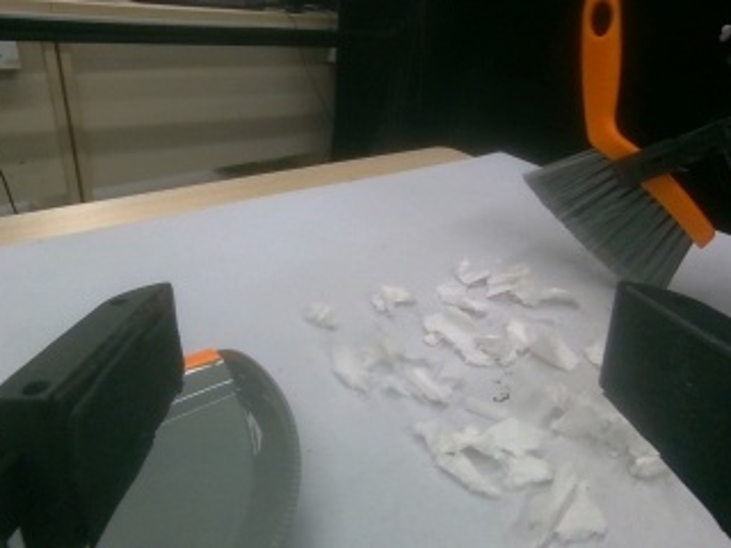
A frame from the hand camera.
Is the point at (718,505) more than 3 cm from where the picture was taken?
yes
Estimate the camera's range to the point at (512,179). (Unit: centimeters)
62.4 cm
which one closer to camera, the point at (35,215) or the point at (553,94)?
the point at (35,215)
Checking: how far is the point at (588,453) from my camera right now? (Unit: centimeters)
26.1 cm
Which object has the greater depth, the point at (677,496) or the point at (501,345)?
the point at (501,345)
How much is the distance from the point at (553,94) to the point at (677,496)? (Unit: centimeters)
101.1 cm
